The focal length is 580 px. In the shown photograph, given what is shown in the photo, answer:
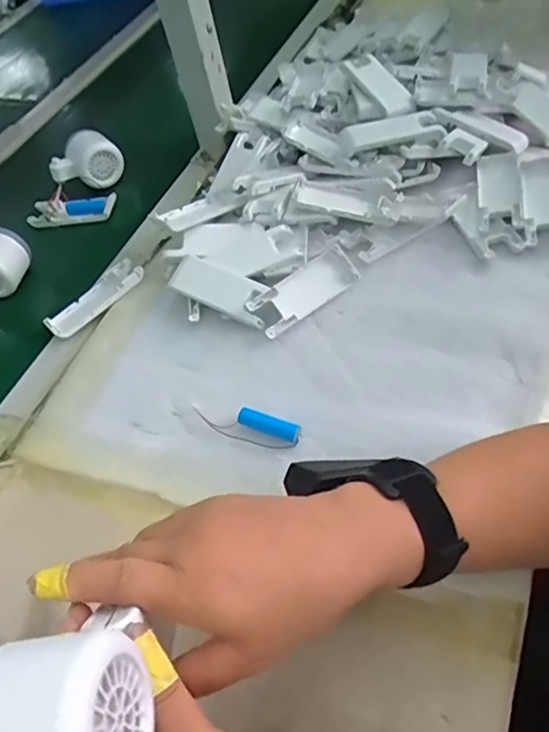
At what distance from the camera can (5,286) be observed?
591 millimetres

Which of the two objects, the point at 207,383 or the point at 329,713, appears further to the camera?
the point at 207,383

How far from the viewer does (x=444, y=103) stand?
1.945ft

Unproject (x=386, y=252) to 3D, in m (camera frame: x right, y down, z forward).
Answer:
(0.110, -0.111, 0.569)

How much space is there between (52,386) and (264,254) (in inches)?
9.15

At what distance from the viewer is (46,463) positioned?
0.467 m

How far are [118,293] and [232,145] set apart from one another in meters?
0.215

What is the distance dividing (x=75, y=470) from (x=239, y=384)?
0.486 feet

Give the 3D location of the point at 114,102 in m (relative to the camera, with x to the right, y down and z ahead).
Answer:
(-0.321, -0.530, 1.167)

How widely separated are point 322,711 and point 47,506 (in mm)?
248

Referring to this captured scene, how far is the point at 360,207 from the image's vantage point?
22.37 inches

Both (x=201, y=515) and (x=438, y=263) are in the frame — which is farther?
(x=438, y=263)

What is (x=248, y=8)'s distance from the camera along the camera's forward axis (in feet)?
4.803

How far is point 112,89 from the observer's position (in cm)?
113.8

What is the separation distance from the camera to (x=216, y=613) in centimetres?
25.3

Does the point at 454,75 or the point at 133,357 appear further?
the point at 454,75

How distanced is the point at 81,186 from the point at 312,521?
0.545 meters

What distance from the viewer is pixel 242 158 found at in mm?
626

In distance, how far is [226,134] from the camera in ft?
2.224

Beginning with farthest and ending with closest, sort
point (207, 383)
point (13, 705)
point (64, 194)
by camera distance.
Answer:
point (64, 194) > point (207, 383) > point (13, 705)

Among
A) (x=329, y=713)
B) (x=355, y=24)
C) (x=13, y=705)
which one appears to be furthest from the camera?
(x=355, y=24)

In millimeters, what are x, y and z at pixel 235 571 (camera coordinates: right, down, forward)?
(-17, 92, 259)

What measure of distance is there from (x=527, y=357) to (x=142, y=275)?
1.167 ft
